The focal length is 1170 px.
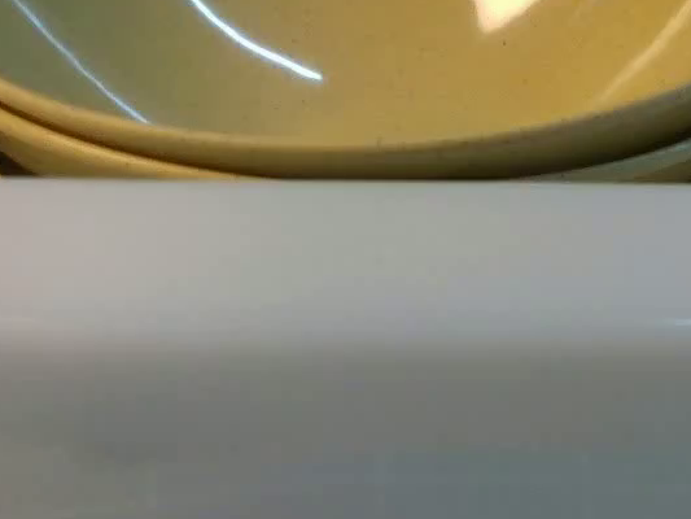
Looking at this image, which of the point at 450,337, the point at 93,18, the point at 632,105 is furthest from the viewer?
the point at 93,18

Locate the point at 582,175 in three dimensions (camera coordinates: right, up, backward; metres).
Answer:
(0.046, 0.016, -0.223)

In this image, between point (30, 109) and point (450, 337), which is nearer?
point (450, 337)

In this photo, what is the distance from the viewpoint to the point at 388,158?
8.53 inches

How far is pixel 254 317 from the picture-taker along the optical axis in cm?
14.4

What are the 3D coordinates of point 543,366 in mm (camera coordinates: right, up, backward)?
(24, -13, -140)

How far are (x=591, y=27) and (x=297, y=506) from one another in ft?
0.718

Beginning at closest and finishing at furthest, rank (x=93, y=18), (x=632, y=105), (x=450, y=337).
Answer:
(x=450, y=337) < (x=632, y=105) < (x=93, y=18)

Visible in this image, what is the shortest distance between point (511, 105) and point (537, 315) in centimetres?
22.6

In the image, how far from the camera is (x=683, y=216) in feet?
0.475

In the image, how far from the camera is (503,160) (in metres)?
0.217

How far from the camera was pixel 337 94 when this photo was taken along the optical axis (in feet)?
1.218

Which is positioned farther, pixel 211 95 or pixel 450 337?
pixel 211 95

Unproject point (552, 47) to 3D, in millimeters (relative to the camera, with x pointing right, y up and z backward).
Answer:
(63, 65, -356)

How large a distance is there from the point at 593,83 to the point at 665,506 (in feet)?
0.637

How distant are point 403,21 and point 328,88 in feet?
0.110

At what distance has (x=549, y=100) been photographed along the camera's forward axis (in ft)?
1.140

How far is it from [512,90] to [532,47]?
0.015 m

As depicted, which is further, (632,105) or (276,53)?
(276,53)

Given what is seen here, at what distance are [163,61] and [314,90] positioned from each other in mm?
47

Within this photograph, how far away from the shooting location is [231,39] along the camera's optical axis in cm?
36.7

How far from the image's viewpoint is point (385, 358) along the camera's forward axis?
5.66 inches

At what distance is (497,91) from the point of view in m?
0.360
